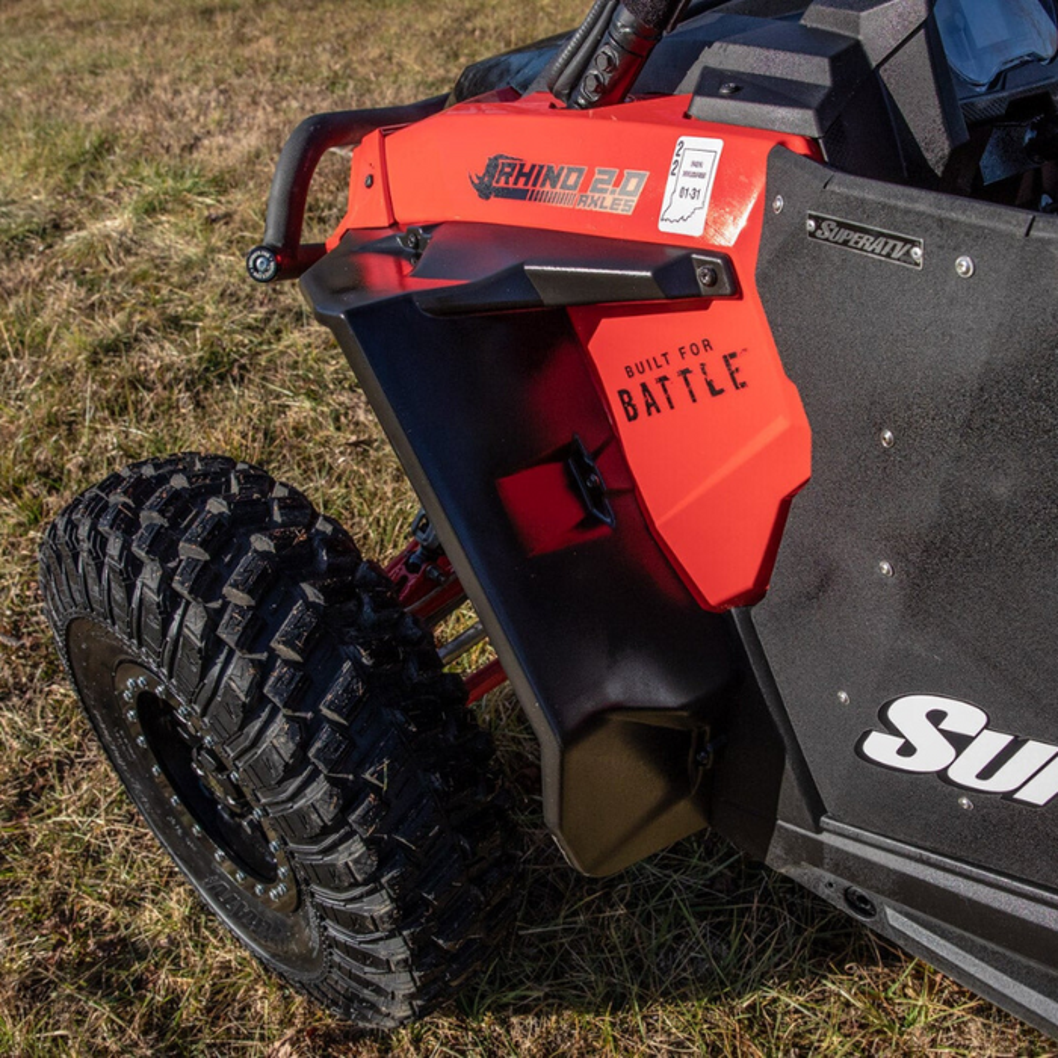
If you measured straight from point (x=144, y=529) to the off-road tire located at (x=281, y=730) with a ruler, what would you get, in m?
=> 0.289 m
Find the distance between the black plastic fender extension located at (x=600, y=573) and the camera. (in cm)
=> 183.9 cm
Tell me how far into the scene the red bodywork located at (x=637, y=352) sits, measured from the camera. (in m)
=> 1.813 m
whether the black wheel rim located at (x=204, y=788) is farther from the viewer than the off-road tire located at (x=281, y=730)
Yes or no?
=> yes
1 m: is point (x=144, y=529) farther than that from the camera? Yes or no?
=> yes
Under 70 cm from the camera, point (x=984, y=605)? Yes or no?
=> no
